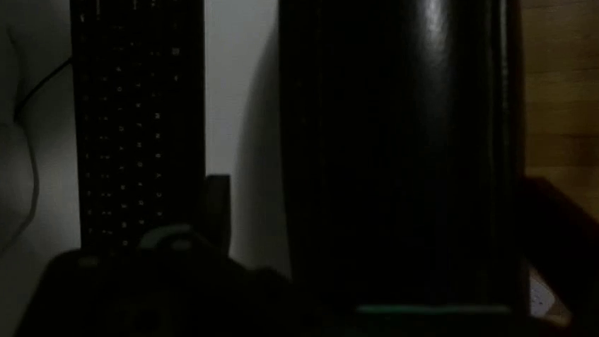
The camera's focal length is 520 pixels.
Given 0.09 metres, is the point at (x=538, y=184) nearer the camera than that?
no
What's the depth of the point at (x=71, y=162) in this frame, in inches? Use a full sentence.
Relative to the camera, the point at (x=71, y=162) sits at a depth of 21.0 inches.
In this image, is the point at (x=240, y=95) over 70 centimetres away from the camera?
no
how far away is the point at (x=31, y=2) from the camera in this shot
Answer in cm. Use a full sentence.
From the viewpoint of this photo, the point at (x=31, y=2) is 51.1 centimetres away.
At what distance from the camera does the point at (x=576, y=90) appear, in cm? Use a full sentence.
From where the picture was taken, the point at (x=576, y=90) is about 109.4 centimetres away.
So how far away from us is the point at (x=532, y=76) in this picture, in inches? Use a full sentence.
The distance between the lens and the point at (x=532, y=76) is 44.0 inches.
